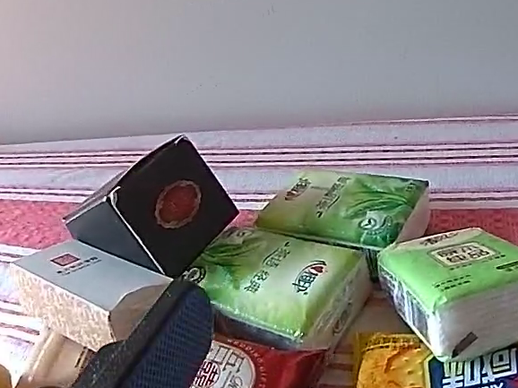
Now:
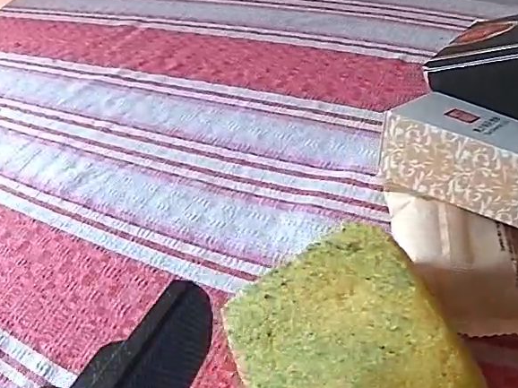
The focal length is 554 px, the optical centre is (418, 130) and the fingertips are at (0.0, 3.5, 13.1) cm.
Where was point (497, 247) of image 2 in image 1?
[73, 364]
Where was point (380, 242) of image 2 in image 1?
out of view
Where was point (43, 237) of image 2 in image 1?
out of view
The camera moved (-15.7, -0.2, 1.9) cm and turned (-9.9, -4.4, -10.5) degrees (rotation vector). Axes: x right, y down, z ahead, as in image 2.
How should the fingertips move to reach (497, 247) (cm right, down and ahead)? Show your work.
Same point in image 1: (73, 364)
Lens distortion: too large to triangulate
Estimated depth ≈ 17.3 cm
Right of the camera ≈ 2.5 cm
Down from the camera ≈ 3.8 cm
From the fingertips = (right, down, depth) - fingertips = (2.5, 3.8, 17.3) - (0.0, 3.5, 13.1) = (2.5, 0.3, 4.2) cm
If I closed now, would that point be between the fingertips? no
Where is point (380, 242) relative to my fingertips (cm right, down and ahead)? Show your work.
Same point in image 1: out of view, so can't triangulate
Estimated depth ≈ 14.2 cm
Right of the camera = (x - centre x) * depth / focal length = (380 - 418) * 14.2 / 554 = -1.0 cm
Down from the camera = (y - centre y) * depth / focal length = (242 - 130) * 14.2 / 554 = 2.9 cm
From the fingertips = (right, down, depth) - fingertips = (-1.0, 2.9, 14.2) - (0.0, 3.5, 13.1) = (-1.0, -0.6, 1.1) cm
If I closed now, would that point be between the fingertips? maybe
